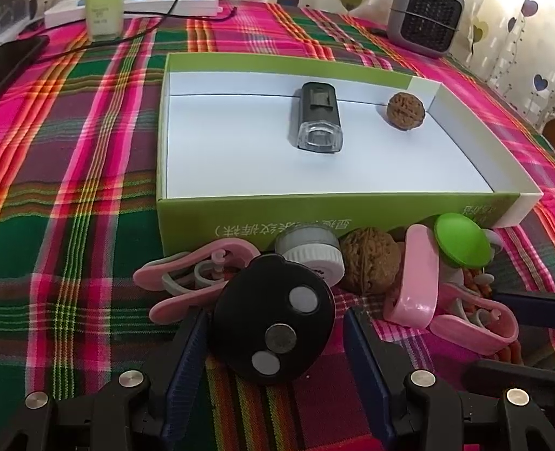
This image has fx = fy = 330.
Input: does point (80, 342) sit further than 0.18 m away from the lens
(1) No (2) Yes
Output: (1) No
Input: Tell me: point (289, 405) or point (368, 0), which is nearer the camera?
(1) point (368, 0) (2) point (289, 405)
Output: (2) point (289, 405)
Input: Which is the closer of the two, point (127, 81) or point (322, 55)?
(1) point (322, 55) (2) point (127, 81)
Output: (2) point (127, 81)
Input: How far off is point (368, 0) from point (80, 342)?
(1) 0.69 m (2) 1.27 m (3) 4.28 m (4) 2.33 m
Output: (1) 0.69 m
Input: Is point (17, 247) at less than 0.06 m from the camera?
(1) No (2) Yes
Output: (1) No
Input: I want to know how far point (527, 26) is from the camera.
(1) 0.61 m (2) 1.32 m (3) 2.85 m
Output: (1) 0.61 m
